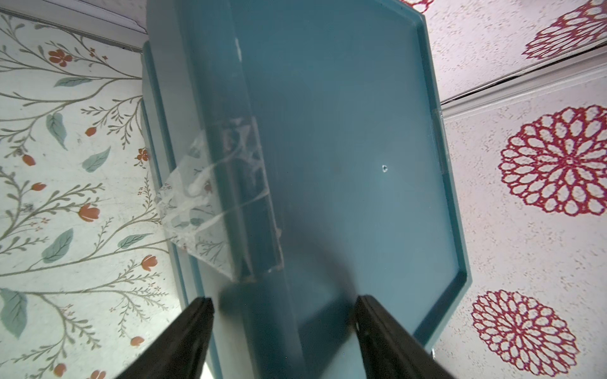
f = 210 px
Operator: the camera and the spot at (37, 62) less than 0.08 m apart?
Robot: no
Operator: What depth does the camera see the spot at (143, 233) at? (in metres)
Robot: 0.232 m
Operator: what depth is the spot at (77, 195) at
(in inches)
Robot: 8.1 in
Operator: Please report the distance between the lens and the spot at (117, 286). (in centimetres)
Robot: 21.5 cm
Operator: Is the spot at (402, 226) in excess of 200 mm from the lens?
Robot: no
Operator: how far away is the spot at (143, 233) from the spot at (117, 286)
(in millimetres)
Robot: 53 mm
